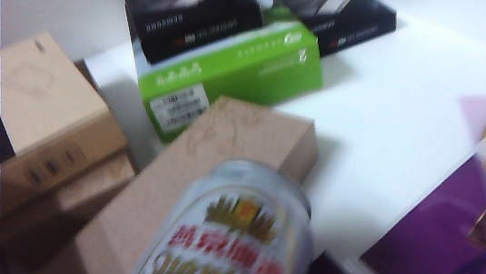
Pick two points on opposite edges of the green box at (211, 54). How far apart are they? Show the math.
True size ≈ 13.5 cm
Opposite edges: (138, 80), (300, 23)
Size in the image = sqrt((300 - 138)^2 + (80 - 23)^2) = 172 px
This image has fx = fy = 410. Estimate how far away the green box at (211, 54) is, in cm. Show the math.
Depth = focal length * true size / size in the image = 410 * 13.5 / 172 = 32.2 cm
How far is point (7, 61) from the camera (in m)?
0.326
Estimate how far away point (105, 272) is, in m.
0.210
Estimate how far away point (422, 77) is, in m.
0.345
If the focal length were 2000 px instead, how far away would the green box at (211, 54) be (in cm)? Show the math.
Depth = focal length * true size / size in the image = 2000 * 13.5 / 172 = 157.0 cm
